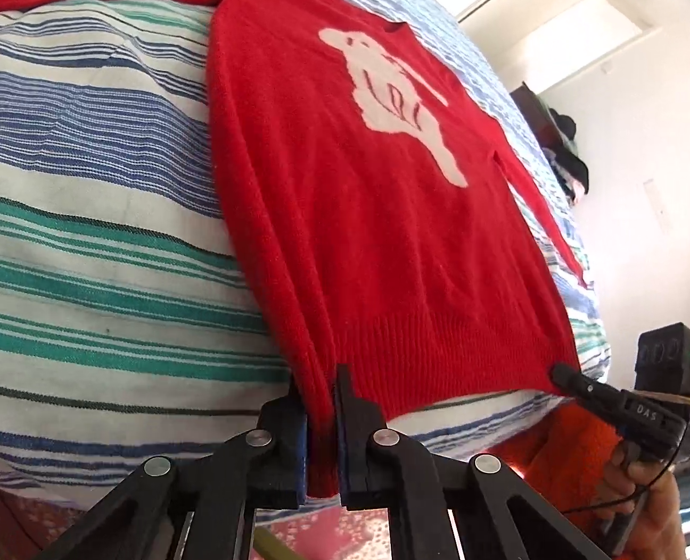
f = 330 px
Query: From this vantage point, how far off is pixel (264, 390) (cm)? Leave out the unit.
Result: 11.0
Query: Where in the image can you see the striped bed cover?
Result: (55, 193)
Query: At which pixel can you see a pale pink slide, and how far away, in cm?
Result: No pale pink slide visible.
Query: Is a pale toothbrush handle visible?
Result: No.
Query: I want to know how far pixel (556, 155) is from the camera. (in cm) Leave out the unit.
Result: 161.2
